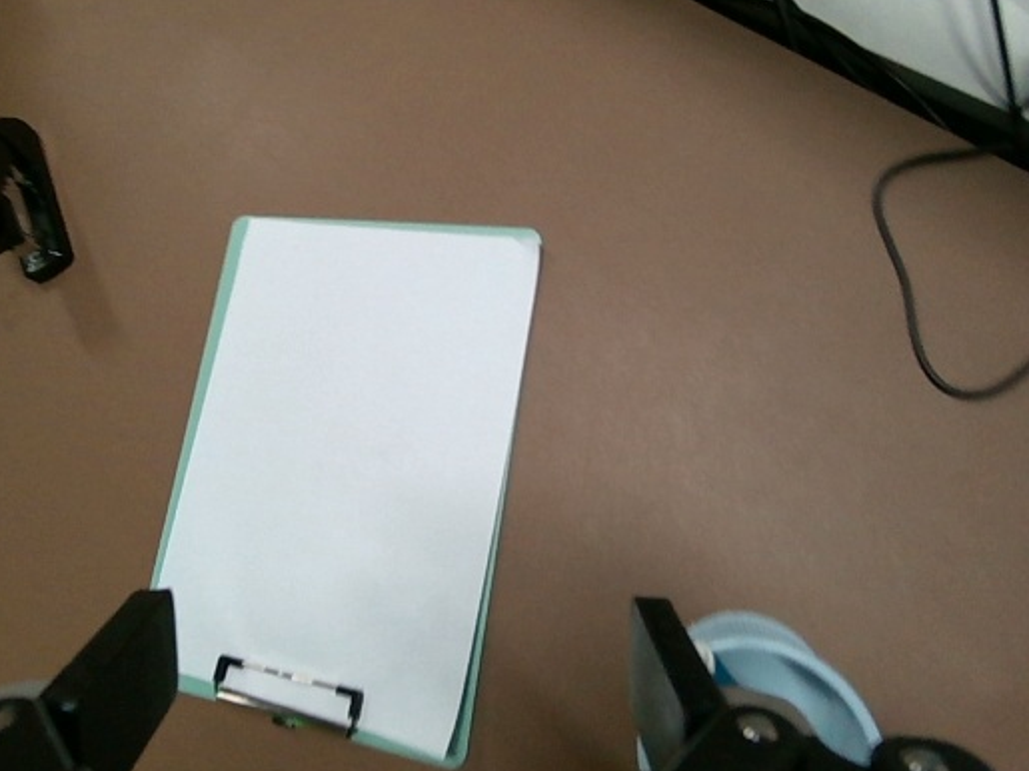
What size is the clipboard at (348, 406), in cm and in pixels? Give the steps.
True size ≈ 30.5 cm
Edge pixels: (302, 724), (375, 222)
Apparent size = √((375 − 302)² + (724 − 222)²) = 507 px
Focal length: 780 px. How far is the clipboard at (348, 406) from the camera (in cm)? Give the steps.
Depth = focal length × true size / apparent size = 780 × 30.5 / 507 = 46.9 cm
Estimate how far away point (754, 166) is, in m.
0.442
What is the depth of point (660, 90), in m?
0.471
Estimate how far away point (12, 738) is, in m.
0.102
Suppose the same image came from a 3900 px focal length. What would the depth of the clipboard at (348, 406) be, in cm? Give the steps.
Depth = focal length × true size / apparent size = 3900 × 30.5 / 507 = 234.6 cm
